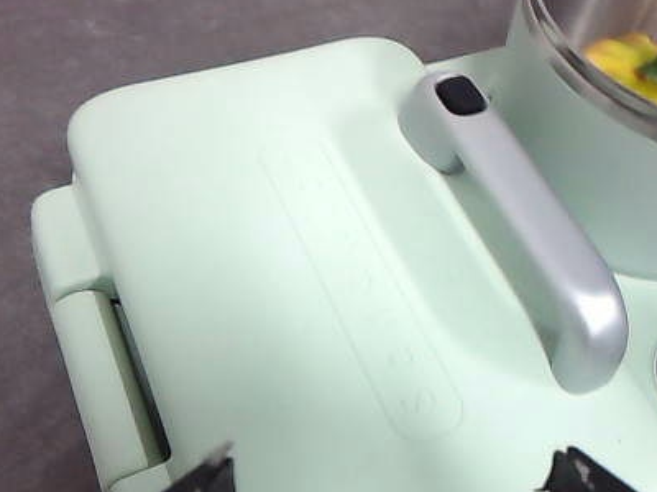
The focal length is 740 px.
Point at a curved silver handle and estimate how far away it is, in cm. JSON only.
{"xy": [531, 246], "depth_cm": 26.2}
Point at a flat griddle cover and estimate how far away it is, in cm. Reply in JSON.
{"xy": [304, 314], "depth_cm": 27.6}
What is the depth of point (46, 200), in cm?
29.9
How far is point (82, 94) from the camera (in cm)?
43.0
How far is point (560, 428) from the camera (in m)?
0.265
